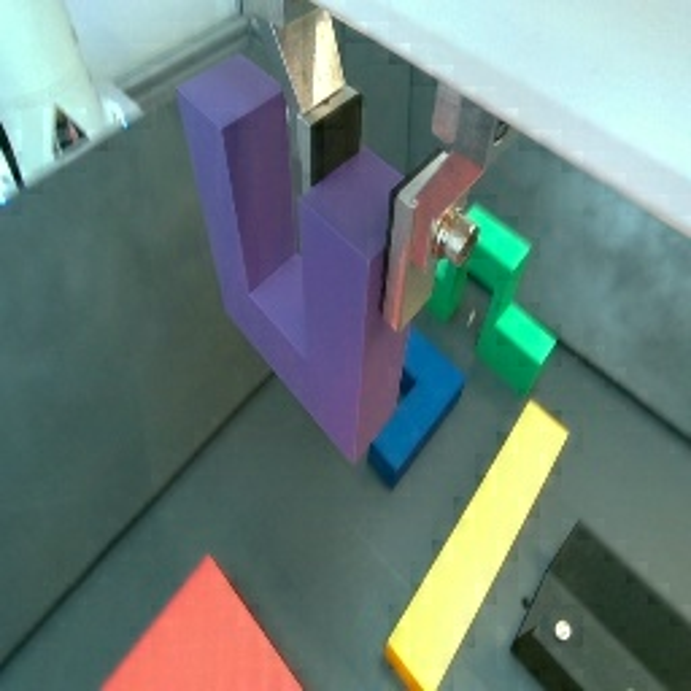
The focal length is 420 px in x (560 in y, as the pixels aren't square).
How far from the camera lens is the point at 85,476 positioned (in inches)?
13.05

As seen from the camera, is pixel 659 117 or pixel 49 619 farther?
pixel 49 619

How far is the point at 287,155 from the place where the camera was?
0.175 metres

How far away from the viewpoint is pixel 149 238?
355 millimetres

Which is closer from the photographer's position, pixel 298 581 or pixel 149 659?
pixel 149 659

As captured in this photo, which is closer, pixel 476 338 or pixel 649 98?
pixel 649 98

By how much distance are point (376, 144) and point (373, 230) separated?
0.401 metres

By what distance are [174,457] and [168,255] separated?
0.436 feet

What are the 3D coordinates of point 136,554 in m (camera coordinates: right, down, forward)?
(-0.166, 0.128, 0.347)

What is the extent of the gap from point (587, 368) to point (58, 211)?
494 millimetres

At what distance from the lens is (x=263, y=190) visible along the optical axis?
17.3 cm

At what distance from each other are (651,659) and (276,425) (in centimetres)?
32.2

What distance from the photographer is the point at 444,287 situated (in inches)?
17.10

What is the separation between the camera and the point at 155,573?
34.1 centimetres

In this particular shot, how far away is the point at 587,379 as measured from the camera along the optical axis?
1.406 feet

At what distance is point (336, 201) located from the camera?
0.433 feet

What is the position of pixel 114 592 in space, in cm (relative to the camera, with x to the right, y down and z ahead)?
(-17.7, 14.6, 33.4)

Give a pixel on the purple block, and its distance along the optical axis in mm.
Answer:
(306, 273), 148 mm
